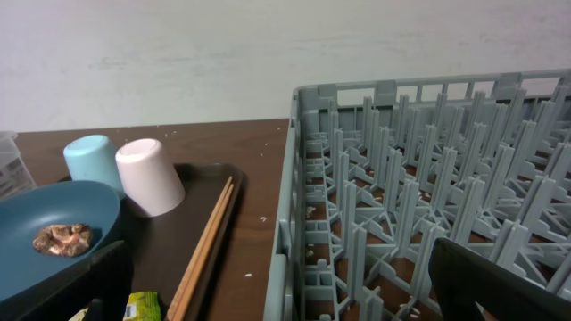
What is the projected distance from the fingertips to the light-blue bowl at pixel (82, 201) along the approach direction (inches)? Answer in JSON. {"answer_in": 9.4}
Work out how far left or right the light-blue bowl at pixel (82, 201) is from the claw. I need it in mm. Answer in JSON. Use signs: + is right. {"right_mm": -258}
